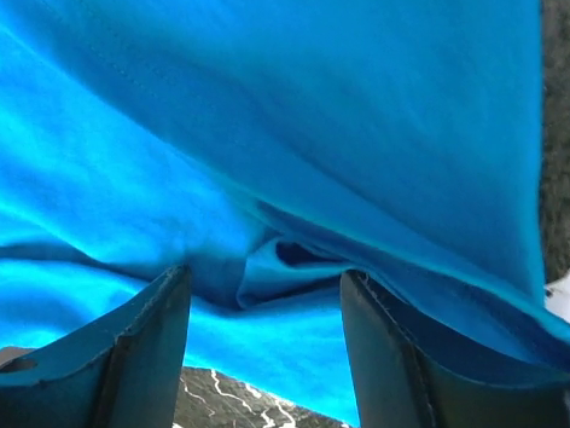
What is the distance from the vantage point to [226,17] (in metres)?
0.119

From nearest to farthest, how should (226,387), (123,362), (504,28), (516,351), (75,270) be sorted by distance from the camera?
(123,362), (504,28), (516,351), (75,270), (226,387)

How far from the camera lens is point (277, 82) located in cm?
12.9

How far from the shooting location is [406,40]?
4.60 inches

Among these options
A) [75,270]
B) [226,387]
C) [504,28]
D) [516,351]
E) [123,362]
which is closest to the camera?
[123,362]

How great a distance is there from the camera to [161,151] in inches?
5.80

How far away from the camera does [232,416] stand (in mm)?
243

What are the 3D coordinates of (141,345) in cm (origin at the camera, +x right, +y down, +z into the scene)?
(-2.9, 2.6, 9.3)

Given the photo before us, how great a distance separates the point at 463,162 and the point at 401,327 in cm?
5.8

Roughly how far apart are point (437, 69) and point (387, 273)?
0.212 feet

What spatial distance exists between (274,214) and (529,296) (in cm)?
8.3

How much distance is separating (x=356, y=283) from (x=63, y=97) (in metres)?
0.102

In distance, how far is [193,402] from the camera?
0.788 feet

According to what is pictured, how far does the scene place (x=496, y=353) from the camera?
0.272 ft

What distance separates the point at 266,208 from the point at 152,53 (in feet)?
0.183

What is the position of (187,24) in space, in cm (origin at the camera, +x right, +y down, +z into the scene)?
(-2.5, -4.9, 12.1)

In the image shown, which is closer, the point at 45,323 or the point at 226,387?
the point at 45,323

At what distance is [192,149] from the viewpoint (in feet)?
0.449

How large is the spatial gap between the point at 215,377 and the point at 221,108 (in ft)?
0.468

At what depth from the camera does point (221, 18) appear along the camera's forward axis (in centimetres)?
12.0

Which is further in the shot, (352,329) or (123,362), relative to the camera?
(352,329)

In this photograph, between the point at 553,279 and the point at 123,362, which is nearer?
the point at 123,362

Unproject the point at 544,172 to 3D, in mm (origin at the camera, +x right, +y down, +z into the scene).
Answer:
(75, -12, 138)
